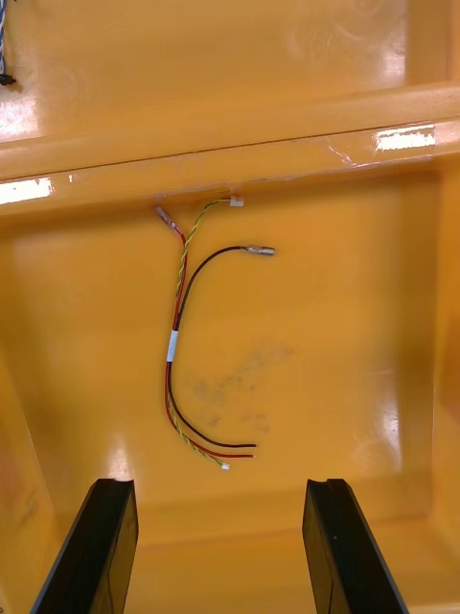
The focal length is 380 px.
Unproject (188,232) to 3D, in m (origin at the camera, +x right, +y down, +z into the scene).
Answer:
(-0.021, -0.047, 0.242)

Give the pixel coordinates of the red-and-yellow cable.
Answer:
(172, 345)

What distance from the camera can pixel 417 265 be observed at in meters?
0.252

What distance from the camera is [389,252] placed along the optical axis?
0.249 m

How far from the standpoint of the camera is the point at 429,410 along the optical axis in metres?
0.282

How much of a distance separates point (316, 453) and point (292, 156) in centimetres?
22.0

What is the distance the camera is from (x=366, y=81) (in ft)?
0.724

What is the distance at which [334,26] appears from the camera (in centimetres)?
21.2

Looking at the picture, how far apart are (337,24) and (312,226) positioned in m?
0.113

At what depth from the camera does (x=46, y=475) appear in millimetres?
289

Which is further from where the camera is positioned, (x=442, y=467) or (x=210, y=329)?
(x=442, y=467)

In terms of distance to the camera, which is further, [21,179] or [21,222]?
[21,222]

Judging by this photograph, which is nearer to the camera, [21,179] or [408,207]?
[21,179]

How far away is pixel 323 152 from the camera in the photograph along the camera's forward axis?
0.169 metres

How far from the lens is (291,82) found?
220mm

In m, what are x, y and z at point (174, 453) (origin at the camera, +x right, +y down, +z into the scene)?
(-0.036, 0.111, 0.286)

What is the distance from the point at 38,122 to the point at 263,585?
0.350 metres

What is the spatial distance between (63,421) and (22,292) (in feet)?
0.326
